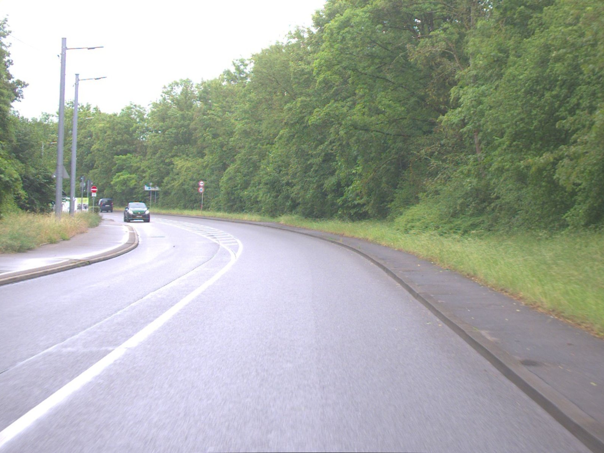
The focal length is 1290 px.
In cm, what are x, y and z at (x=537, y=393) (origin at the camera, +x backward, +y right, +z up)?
(-1023, 187, -132)

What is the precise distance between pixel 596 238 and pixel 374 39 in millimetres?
29502

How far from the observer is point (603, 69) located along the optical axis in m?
26.0

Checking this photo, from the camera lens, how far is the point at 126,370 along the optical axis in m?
11.9

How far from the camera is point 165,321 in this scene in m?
17.0

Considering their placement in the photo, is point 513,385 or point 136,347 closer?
point 513,385

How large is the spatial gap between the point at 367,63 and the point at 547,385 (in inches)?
1923

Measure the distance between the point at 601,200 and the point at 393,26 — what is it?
27059 mm

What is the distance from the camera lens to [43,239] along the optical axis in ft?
133

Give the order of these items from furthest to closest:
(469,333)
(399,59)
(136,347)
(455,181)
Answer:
(399,59) > (455,181) > (469,333) > (136,347)

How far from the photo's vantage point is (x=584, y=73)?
32.1 m

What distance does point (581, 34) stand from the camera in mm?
32078

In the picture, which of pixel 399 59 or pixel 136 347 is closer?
pixel 136 347

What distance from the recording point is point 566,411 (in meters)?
9.10

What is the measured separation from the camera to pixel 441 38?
193 ft

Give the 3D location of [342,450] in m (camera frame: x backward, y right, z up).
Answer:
(-8.13, 0.26, -1.40)

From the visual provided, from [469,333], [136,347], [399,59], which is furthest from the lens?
[399,59]

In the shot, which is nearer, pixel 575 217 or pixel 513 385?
pixel 513 385

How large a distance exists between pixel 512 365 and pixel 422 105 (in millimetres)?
55134

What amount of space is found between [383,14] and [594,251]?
31083mm

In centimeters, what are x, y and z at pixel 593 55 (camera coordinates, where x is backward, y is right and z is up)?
(-3131, 708, 412)

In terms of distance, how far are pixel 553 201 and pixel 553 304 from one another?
17908mm

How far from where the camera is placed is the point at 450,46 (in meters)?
52.6
